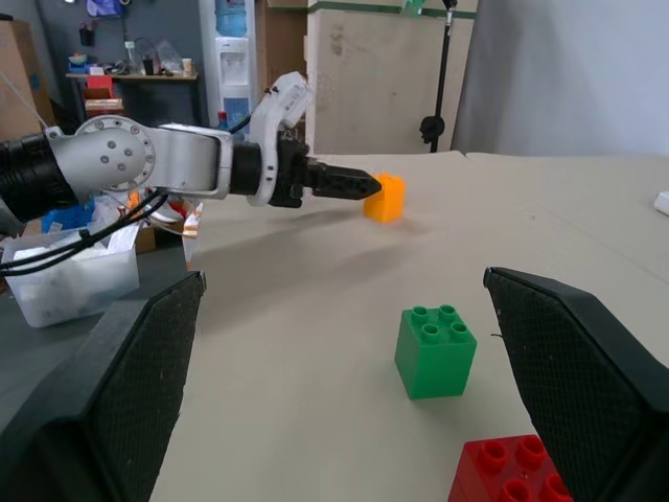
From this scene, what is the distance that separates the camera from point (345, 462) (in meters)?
0.191

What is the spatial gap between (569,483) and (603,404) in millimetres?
19

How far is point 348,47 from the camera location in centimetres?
104.8

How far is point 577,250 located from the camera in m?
0.394

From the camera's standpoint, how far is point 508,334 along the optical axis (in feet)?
0.306

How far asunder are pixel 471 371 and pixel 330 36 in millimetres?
992

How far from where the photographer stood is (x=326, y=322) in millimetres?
282

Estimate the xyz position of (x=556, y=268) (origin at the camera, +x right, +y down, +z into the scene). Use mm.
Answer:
(200, 18, 362)

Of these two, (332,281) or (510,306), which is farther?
(332,281)

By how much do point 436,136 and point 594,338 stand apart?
114.7 centimetres

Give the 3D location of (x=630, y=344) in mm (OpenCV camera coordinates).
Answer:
(48, 15, 65)

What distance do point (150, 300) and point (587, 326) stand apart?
76 millimetres

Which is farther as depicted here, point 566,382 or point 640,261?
point 640,261

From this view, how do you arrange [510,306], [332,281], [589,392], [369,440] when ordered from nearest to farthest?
[589,392] → [510,306] → [369,440] → [332,281]

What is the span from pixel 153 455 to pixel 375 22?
113.3cm

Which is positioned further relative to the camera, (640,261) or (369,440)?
(640,261)

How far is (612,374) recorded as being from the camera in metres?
0.061

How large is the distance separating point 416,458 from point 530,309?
141mm

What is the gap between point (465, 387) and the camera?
236 mm

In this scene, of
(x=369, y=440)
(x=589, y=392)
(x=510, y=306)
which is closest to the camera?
(x=589, y=392)

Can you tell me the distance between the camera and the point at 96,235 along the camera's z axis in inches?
13.67

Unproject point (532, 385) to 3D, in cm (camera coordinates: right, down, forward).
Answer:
(4.1, 2.8, 8.3)

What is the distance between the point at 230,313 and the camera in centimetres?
28.7
